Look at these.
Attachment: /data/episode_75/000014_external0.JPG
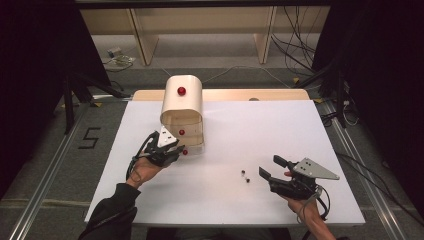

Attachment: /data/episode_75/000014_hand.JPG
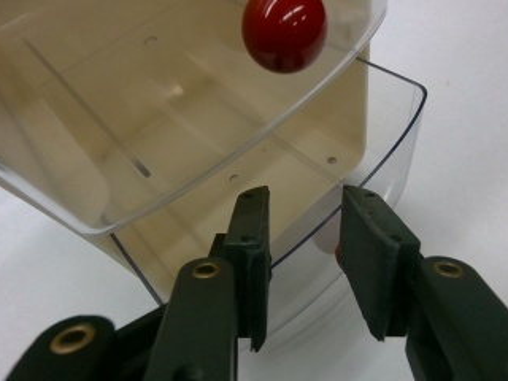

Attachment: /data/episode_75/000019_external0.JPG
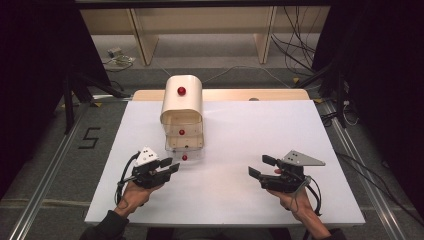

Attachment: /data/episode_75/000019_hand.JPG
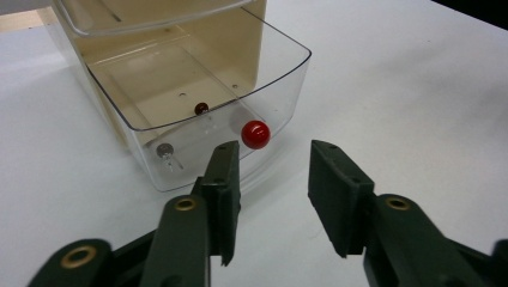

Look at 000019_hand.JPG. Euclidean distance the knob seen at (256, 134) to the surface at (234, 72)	11.9 centimeters
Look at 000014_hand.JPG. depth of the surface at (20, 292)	21.8 centimeters
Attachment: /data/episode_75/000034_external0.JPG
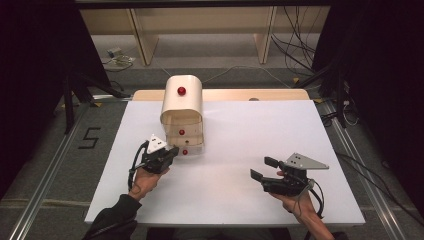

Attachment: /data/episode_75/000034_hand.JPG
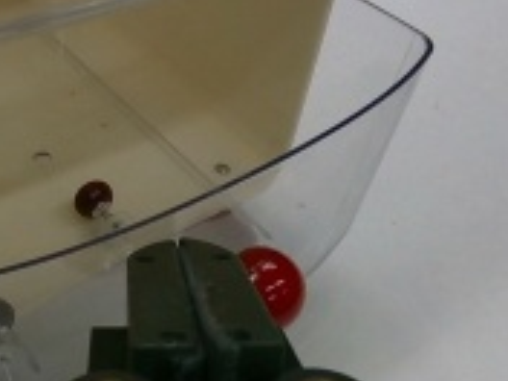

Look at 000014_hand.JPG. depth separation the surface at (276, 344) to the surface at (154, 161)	6.7 centimeters
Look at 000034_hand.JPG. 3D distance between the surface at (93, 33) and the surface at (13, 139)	6.2 centimeters
